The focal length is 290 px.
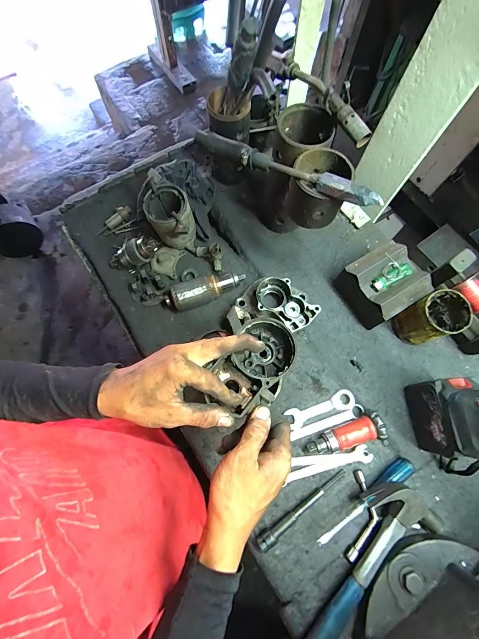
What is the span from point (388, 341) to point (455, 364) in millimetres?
132

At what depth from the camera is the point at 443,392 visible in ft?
1.493

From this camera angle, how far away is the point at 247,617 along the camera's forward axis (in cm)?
118.7

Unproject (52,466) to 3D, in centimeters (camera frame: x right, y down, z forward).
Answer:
(-17.2, 13.3, 27.6)

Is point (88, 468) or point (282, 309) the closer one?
point (88, 468)

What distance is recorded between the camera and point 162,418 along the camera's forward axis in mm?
302

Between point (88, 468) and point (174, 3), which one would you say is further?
point (174, 3)

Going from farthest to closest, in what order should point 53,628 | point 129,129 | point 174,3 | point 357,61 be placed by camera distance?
point 129,129, point 174,3, point 357,61, point 53,628

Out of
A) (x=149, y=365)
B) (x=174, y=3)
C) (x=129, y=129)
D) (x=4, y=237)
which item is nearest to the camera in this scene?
(x=149, y=365)

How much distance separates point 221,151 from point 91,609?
51.6 centimetres

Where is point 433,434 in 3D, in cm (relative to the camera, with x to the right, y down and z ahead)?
(31.2, 18.2, 47.6)

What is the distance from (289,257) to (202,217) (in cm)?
20.5

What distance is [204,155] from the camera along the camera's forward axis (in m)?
0.694

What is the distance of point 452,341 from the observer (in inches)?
22.96

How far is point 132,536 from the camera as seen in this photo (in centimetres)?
30.2

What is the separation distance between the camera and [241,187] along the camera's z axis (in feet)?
2.181

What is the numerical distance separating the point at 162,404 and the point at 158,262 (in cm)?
40.0

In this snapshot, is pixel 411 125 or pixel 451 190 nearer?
pixel 411 125

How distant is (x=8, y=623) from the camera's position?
177mm

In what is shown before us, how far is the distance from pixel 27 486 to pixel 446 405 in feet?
1.731

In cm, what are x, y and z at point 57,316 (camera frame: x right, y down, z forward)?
(-92.3, -2.5, 149.8)

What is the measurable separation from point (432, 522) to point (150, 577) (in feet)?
1.396

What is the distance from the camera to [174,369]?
29.2 centimetres
